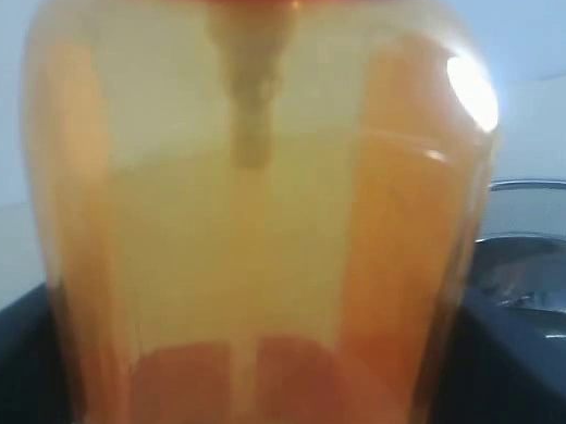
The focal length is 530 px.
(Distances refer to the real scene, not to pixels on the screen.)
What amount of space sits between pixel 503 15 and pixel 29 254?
1.802ft

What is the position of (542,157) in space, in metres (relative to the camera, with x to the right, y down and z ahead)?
(0.228, -0.049, 0.484)

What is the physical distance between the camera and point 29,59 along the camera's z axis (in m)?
0.377

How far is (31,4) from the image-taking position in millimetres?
363

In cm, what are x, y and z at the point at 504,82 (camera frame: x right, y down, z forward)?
(27.0, -15.9, 66.1)

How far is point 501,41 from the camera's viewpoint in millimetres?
629

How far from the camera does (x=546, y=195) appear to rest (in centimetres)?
29.6

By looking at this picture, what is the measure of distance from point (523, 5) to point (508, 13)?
0.85 inches

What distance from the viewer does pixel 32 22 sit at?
0.369 metres

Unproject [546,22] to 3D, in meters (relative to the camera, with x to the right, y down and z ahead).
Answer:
(0.317, -0.229, 0.651)

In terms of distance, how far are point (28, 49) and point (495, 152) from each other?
39.7cm

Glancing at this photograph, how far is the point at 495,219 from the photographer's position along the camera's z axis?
0.284 m

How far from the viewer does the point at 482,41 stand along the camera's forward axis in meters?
0.611

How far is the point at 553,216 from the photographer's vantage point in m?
0.290

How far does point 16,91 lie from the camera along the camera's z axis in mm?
388

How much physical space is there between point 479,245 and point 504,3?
44.8 centimetres
